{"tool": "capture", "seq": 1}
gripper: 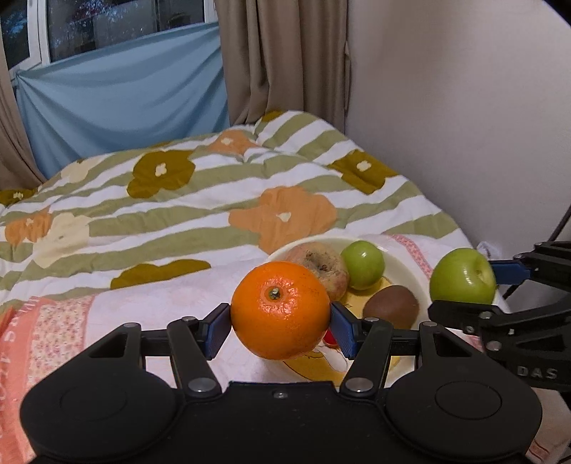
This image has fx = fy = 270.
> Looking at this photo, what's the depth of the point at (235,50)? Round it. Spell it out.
ninety-one centimetres
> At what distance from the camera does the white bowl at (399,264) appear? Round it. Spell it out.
thirty centimetres
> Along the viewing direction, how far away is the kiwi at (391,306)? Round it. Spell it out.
twenty-five centimetres
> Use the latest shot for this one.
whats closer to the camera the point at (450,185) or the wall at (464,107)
the wall at (464,107)
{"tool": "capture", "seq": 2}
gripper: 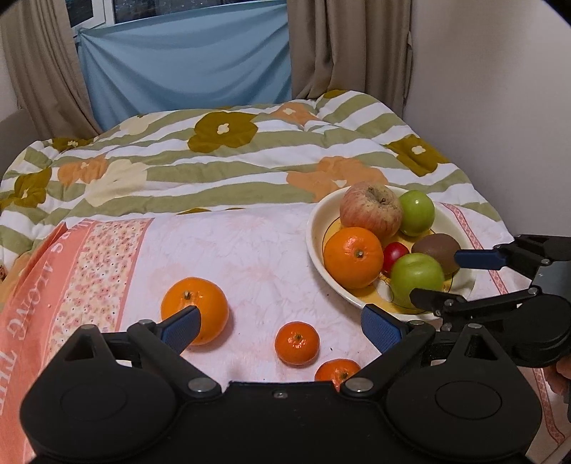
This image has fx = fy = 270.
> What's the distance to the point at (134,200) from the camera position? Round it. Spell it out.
sixty-nine centimetres
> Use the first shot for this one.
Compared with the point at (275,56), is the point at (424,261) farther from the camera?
no
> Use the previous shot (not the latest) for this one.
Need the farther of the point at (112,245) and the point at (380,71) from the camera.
the point at (380,71)
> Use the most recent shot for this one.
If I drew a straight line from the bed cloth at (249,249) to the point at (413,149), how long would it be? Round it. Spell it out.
seventy-nine centimetres
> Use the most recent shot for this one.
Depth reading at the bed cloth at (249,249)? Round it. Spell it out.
thirty-one centimetres
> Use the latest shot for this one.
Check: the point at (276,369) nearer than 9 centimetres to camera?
no
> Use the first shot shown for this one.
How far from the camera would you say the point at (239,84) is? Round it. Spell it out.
one hundred four centimetres
